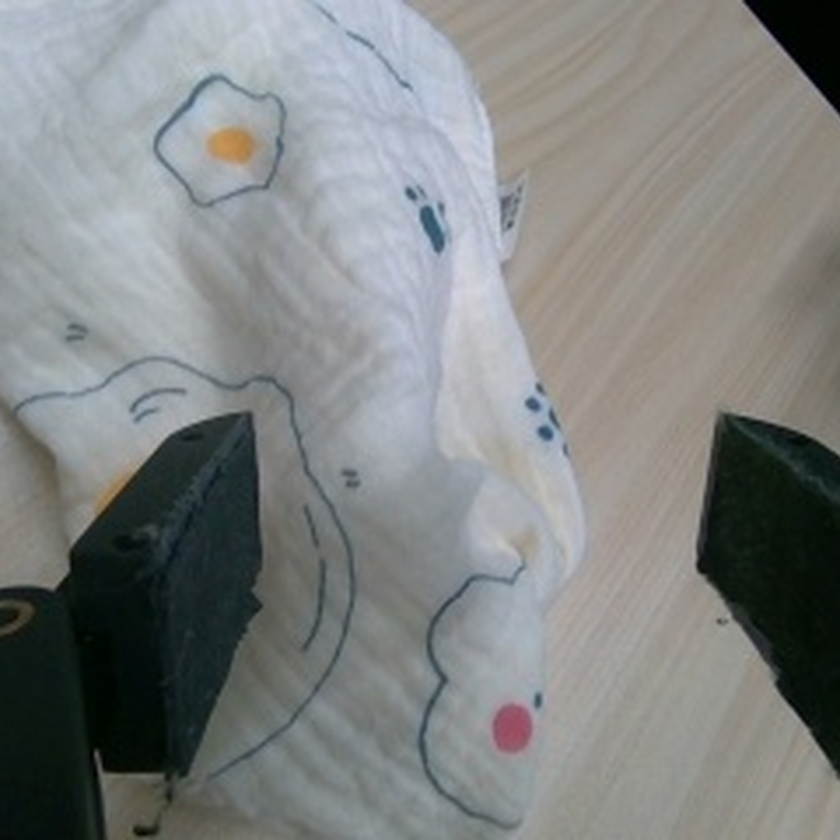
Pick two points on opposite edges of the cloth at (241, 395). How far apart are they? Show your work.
Real size ≈ 10.0 cm
Endpoints: (56, 460), (508, 302)
Size in the image = sqrt((508 - 56)^2 + (460 - 302)^2) = 479 px
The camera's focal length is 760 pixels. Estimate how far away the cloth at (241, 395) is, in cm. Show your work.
Distance = focal length * real size / size in the image = 760 * 10.0 / 479 = 15.9 cm
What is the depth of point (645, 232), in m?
0.255
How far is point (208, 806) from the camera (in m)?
0.130
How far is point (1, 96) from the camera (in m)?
0.140
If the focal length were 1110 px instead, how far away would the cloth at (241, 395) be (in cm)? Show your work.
Distance = focal length * real size / size in the image = 1110 * 10.0 / 479 = 23.2 cm
